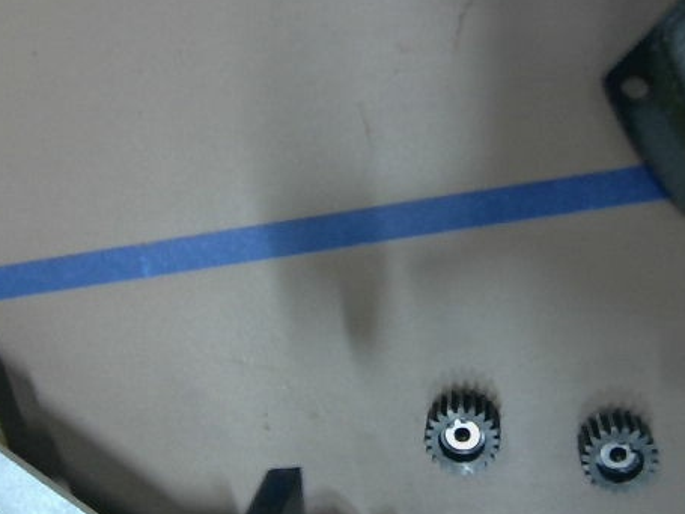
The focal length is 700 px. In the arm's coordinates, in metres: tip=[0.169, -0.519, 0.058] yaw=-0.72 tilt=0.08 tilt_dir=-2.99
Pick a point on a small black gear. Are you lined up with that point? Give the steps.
Small black gear: at (461, 436)
Going straight down, the gripper lands at: (492, 409)
Offset right in the image ≈ -0.009 m
Offset up in the image ≈ -0.008 m
Image right, in the arm's axes = (cos(yaw), sin(yaw)) = (cos(-0.72), sin(-0.72)) = (0.752, -0.659)
Image up, in the arm's axes = (-sin(yaw), cos(yaw)) = (0.659, 0.752)
Move = offset right × image right + offset up × image up = -0.009 × (0.752, -0.659) + (-0.008) × (0.659, 0.752) = (-0.012, 0.000) m
Goal = tip + move = (0.169, -0.519) + (-0.012, 0.000) = (0.157, -0.519) m
Distance to move = √((-0.012)² + 0.000²) = 0.012 m
Lined up (within 0.02 m)? 0.012 < 0.02, so yes
